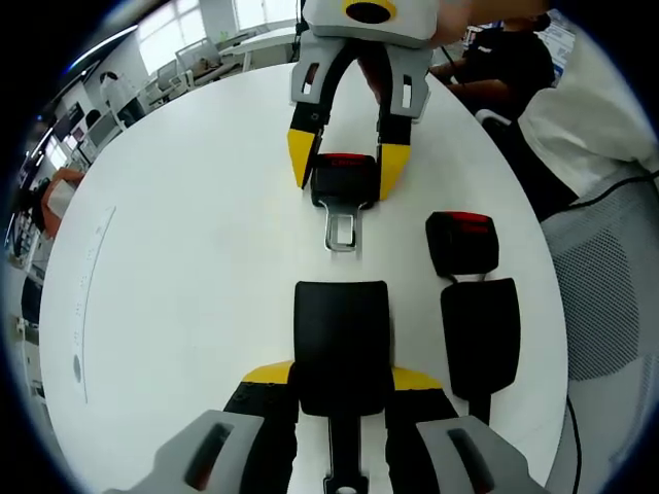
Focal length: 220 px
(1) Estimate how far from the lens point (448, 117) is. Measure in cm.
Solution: 23.8 cm, roughly.
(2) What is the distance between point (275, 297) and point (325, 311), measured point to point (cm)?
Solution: 5.2 cm or so.
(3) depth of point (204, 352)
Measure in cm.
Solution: It's roughly 12.7 cm from the lens.
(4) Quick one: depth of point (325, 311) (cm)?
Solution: I'd estimate 10.7 cm.
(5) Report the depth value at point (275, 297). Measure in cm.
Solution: It's roughly 14.3 cm from the lens.
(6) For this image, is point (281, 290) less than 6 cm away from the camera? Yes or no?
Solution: No.
